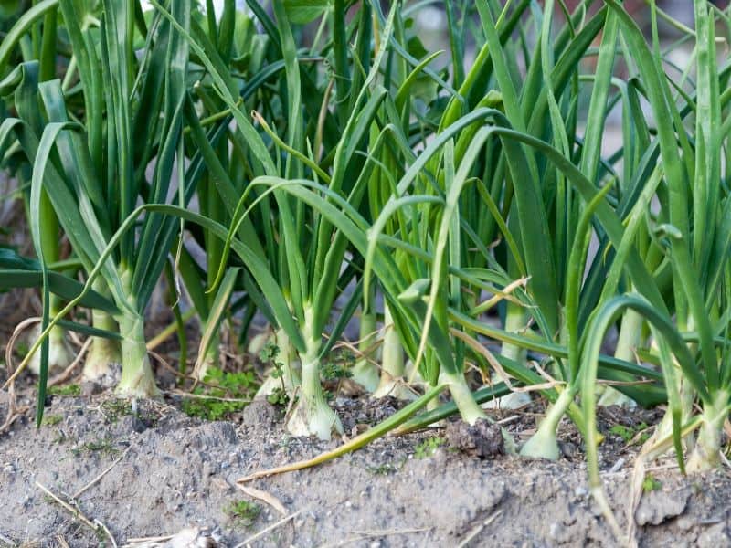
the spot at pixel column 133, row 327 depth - 1.21 m
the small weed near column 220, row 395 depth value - 1.29 m
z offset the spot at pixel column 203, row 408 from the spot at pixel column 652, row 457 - 0.21 m
